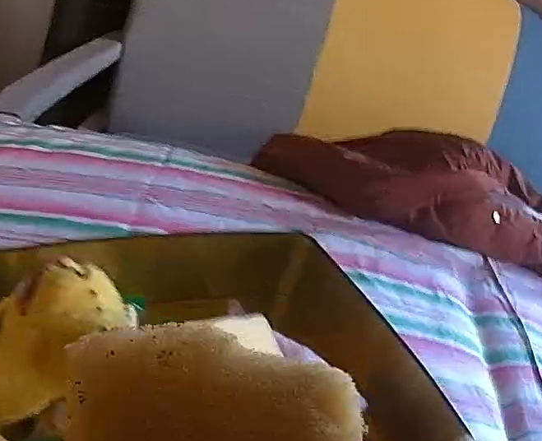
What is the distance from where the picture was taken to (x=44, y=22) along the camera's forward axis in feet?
3.899

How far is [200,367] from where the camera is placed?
89 mm

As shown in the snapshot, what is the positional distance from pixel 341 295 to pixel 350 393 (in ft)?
0.693

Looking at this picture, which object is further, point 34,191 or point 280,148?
point 280,148

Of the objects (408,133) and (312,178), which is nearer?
(312,178)

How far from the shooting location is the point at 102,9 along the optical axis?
99.3cm

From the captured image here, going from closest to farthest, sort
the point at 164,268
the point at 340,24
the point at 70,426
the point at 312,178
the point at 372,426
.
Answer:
the point at 70,426 → the point at 372,426 → the point at 164,268 → the point at 312,178 → the point at 340,24

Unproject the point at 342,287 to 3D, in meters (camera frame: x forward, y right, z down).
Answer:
(0.298, 0.043, 0.039)

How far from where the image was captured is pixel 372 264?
422mm

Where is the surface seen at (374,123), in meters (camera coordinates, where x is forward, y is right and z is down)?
(1.000, 0.207, -0.204)

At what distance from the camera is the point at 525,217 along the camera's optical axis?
522 millimetres

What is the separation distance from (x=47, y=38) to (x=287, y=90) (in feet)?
1.813

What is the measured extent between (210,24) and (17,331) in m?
0.880

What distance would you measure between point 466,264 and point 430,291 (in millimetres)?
97

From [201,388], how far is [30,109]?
2.120 feet

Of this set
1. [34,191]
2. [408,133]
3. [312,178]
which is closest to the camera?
[34,191]

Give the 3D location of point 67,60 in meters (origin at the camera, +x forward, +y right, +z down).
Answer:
(0.788, -0.327, -0.292)

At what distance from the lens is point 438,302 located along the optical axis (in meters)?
0.409

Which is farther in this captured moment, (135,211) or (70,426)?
(135,211)

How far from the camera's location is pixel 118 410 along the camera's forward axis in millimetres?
85

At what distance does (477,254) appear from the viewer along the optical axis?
51.0 centimetres

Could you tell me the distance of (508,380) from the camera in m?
0.360

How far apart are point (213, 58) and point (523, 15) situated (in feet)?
2.172
